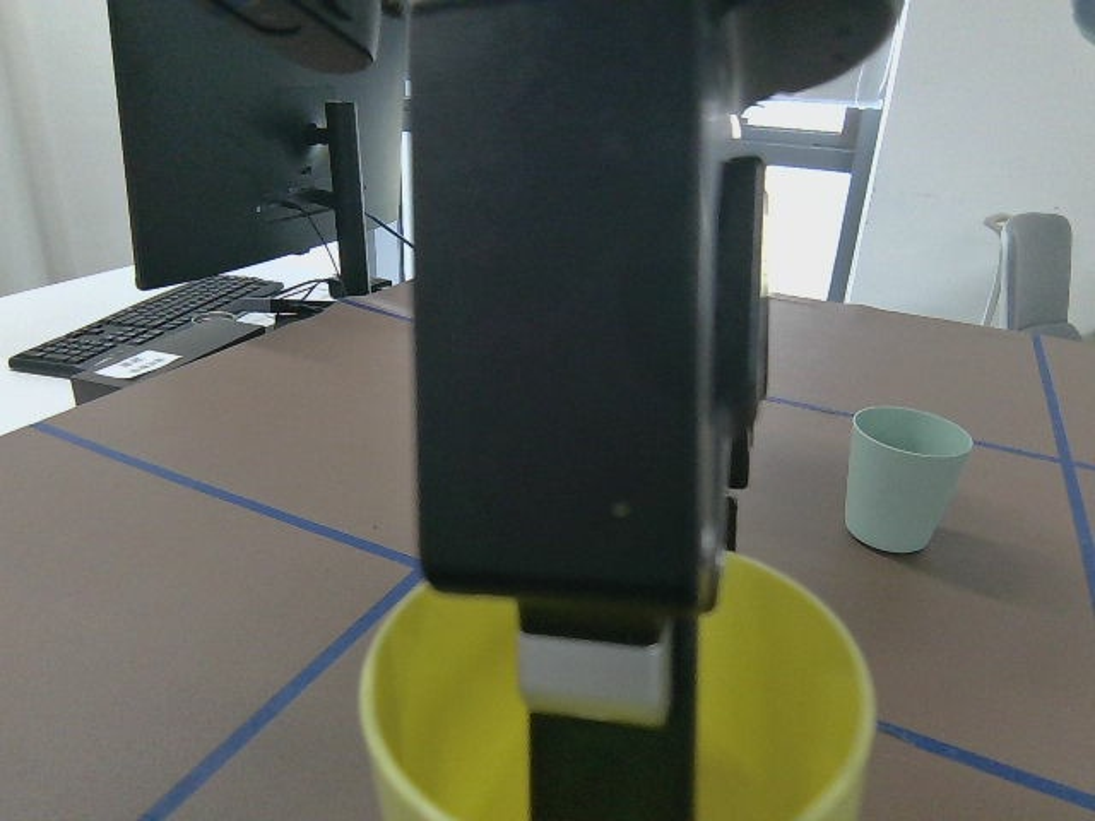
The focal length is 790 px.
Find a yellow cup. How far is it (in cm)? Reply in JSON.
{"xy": [784, 705], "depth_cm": 13.9}
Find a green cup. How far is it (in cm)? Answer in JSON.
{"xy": [880, 517], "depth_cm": 53.9}
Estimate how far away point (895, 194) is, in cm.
202.5
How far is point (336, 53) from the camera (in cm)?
21.0
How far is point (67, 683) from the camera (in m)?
0.412
